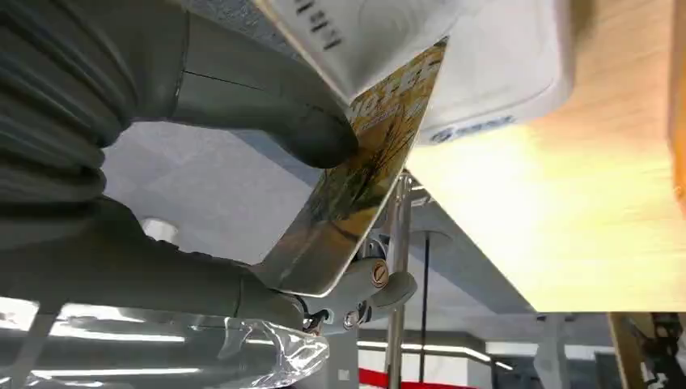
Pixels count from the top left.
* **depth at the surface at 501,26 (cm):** 10.8
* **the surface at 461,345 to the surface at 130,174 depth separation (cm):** 296.0
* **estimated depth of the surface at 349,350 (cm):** 109.3
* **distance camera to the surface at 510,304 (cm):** 334.0
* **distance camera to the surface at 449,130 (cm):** 15.9
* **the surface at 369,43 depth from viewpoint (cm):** 12.1
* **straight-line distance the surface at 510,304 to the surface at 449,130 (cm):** 369.2
